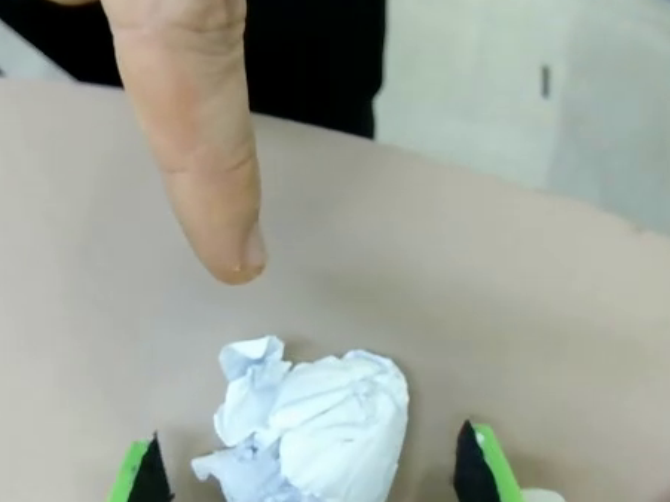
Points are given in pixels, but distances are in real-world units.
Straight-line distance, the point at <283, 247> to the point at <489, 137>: 1063 millimeters.
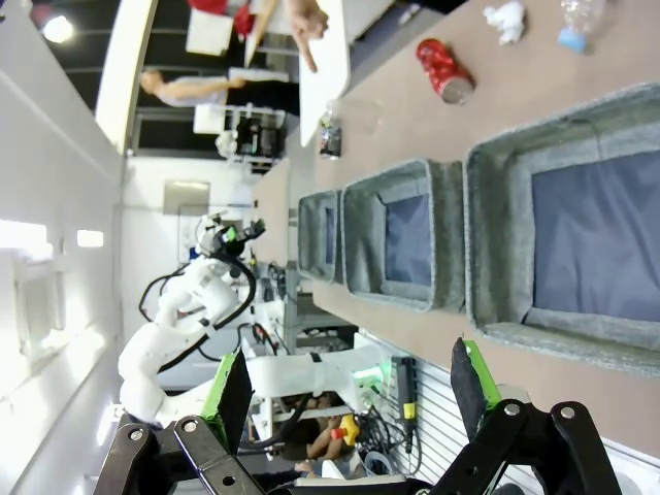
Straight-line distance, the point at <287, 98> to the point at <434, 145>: 2976 millimeters.
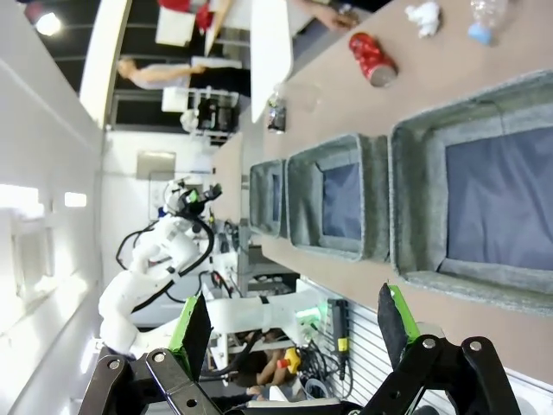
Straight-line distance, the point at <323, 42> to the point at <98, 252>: 4998 millimeters.
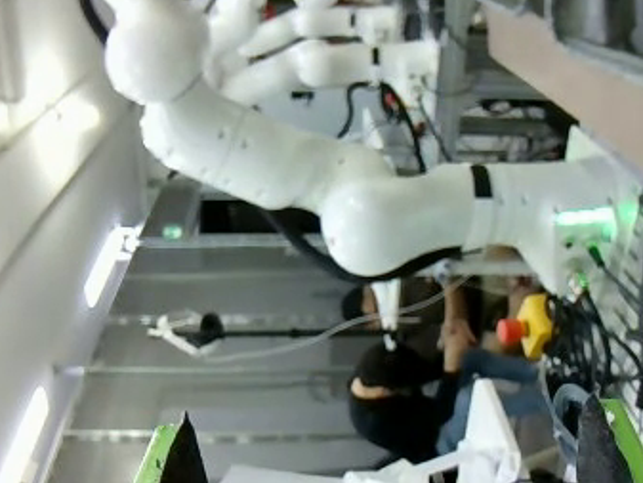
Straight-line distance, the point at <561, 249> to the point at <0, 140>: 2890 millimeters.
